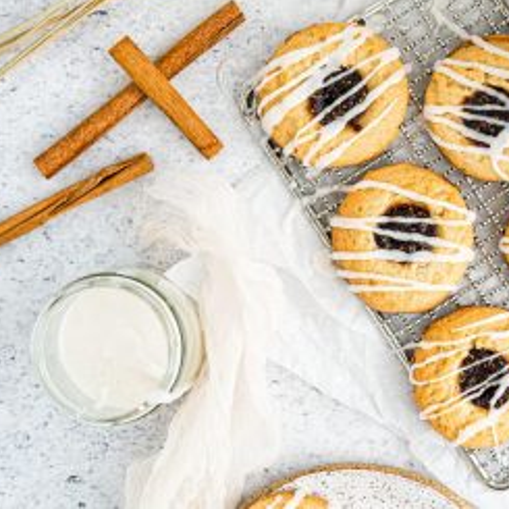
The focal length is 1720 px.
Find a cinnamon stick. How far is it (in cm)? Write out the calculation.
Location: (136, 94)
Opposite edges: (40, 171), (239, 9)
Apparent size = √((239 − 40)² + (171 − 9)²) = 257 px
True size ≈ 11.3 cm
Distance from the camera = focal length × true size ÷ apparent size = 1720 × 11.3 ÷ 257 = 75.6 cm
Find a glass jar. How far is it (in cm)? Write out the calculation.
Location: (117, 345)
Opposite edges: (36, 366), (200, 325)
Apparent size = √((200 − 36)² + (366 − 325)²) = 169 px
True size ≈ 7.4 cm
Distance from the camera = focal length × true size ÷ apparent size = 1720 × 7.4 ÷ 169 = 75.3 cm
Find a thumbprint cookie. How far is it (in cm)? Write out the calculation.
Location: (333, 96)
Opposite edges: (260, 119), (406, 71)
Apparent size = √((406 − 260)² + (119 − 71)²) = 154 px
True size ≈ 6.7 cm
Distance from the camera = focal length × true size ÷ apparent size = 1720 × 6.7 ÷ 154 = 74.8 cm
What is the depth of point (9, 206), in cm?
77.2
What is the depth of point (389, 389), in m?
0.780
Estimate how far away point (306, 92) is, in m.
0.747
